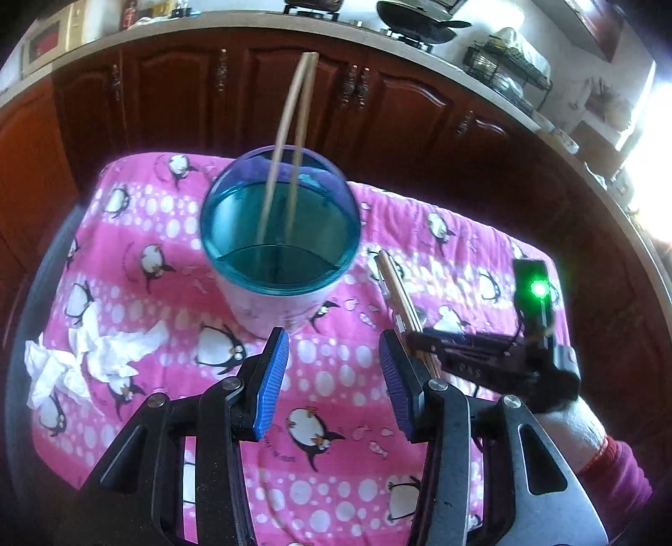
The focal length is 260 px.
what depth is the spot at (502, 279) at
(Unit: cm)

Depth: 37.7 centimeters.

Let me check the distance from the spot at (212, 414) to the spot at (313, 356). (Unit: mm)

Around 189 millimeters.

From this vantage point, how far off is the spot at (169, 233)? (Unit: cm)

Roughly 26.9 centimeters from the viewpoint.

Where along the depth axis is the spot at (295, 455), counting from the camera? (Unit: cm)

I'd say 18.5 centimeters.

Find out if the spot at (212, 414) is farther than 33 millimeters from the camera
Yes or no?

Yes.

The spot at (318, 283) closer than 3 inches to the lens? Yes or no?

No.

